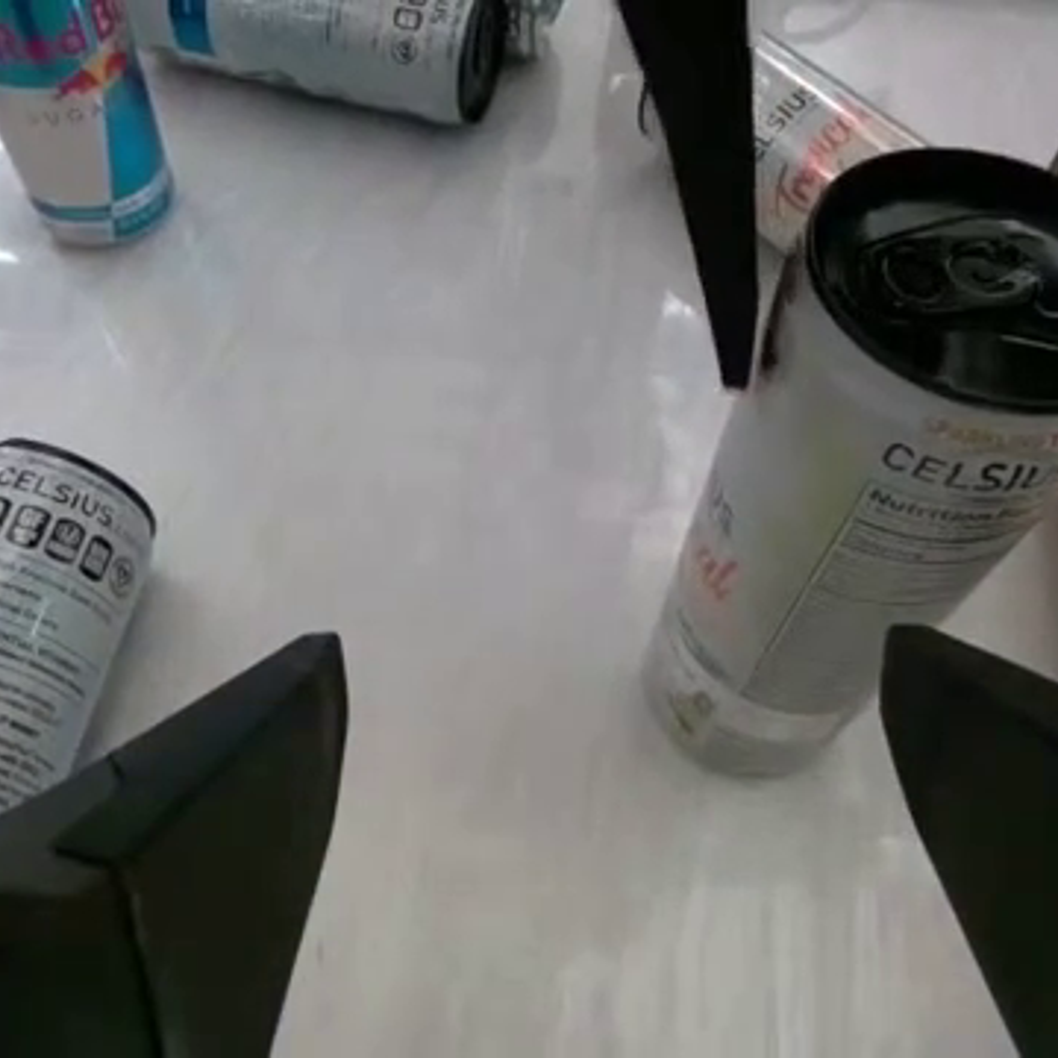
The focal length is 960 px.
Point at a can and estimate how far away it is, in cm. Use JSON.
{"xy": [894, 456], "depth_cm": 13.8}
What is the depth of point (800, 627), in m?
0.18
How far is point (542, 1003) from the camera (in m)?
0.22
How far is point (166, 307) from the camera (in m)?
0.34
